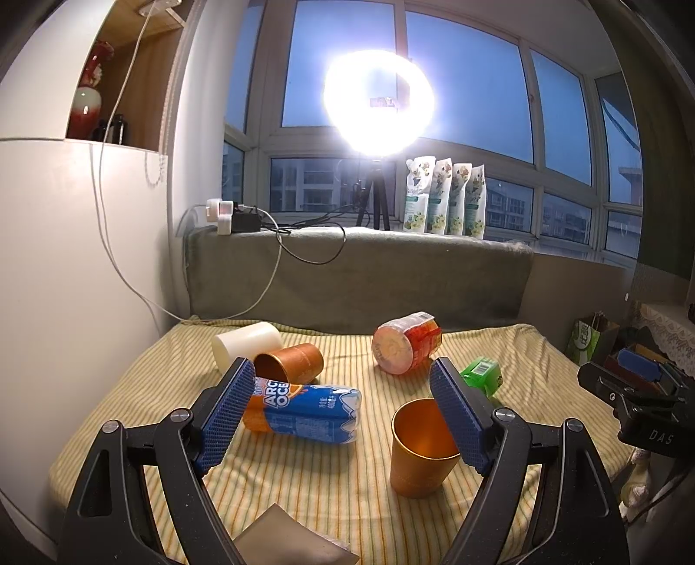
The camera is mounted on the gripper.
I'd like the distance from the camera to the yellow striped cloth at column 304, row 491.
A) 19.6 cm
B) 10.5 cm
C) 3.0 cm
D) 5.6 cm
A
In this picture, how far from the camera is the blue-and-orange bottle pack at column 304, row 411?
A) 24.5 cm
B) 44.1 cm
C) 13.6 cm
A
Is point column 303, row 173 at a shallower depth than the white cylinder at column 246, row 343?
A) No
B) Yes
A
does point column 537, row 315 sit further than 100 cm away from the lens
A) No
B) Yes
A
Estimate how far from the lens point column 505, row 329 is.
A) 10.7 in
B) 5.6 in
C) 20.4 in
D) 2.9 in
C
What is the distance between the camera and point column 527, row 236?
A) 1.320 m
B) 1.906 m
A
